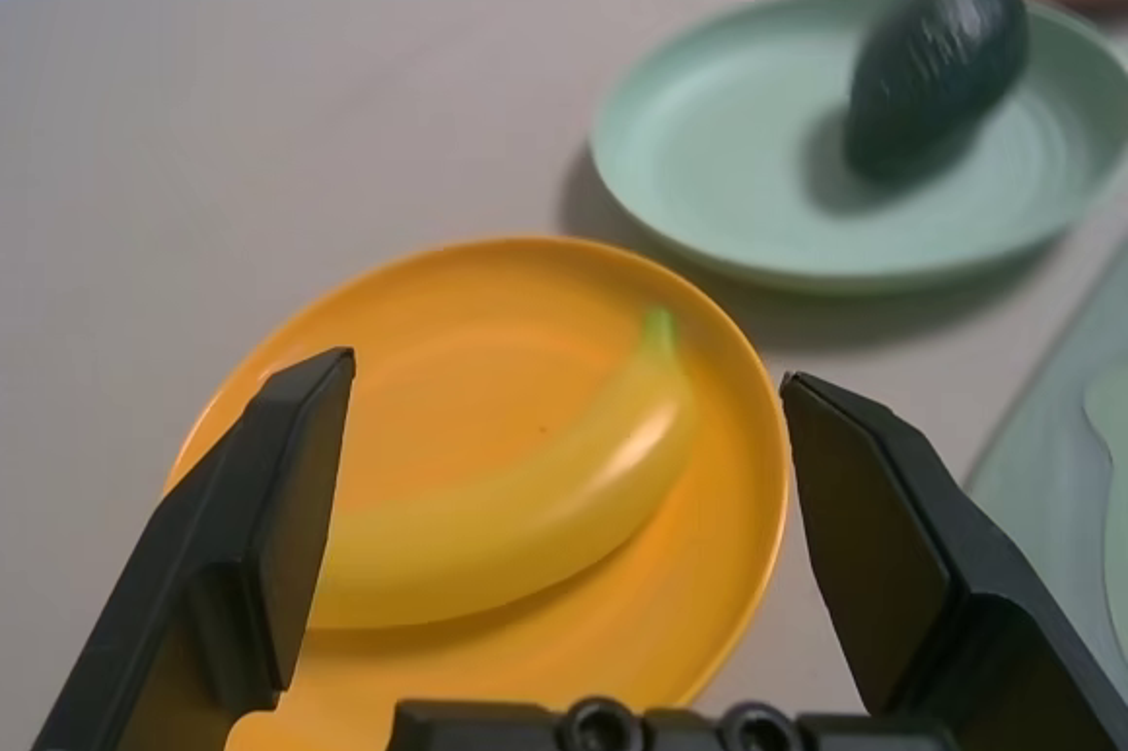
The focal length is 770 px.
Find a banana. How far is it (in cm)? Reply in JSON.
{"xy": [473, 547], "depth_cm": 21.0}
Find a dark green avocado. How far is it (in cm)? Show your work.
Position in the image: (948, 53)
Opposite edges: (875, 28), (981, 119)
Apparent size = sqrt((981 - 875)^2 + (119 - 28)^2) = 140 px
Physical size: about 4.9 cm
Depth = focal length * physical size / apparent size = 770 * 4.9 / 140 = 27.0 cm
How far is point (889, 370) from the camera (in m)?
0.231
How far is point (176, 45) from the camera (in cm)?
58.5
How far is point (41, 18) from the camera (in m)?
0.705
